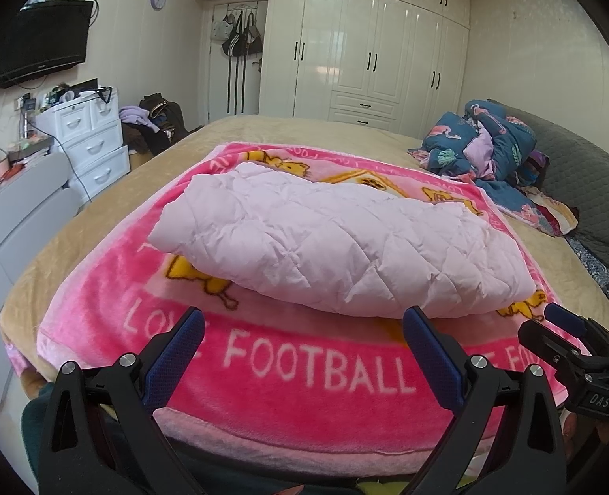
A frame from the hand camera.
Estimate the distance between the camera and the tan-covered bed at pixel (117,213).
17.9 in

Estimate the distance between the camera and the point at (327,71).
84.0 in

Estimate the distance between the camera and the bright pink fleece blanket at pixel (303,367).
9.9 in

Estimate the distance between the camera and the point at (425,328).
3.6 in

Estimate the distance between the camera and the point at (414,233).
12.4 in

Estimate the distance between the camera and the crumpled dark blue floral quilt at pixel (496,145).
34.5 in

